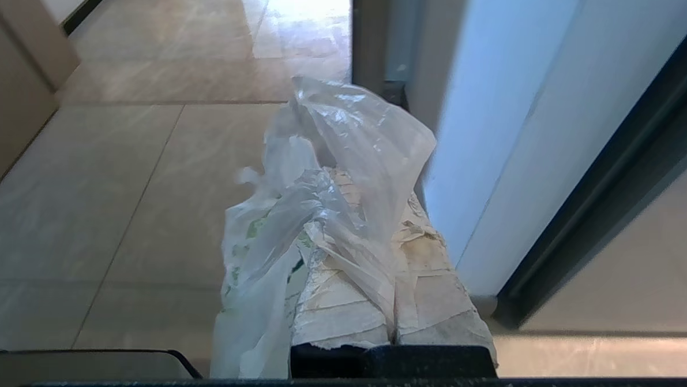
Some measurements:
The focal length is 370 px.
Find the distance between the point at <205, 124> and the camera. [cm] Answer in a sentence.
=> Seen from the camera, the point at <205, 124> lies at a depth of 110.0 cm.
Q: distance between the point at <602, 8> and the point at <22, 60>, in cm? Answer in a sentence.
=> The actual distance between the point at <602, 8> and the point at <22, 60> is close to 136.6 cm.
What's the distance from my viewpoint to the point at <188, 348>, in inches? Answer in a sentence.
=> From where the picture was taken, the point at <188, 348> is about 27.6 in away.
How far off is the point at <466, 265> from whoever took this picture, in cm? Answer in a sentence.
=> Along the camera's viewing axis, the point at <466, 265> is 59.6 cm out.
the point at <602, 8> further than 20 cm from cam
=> Yes.
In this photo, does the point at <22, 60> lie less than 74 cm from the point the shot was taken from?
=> No.
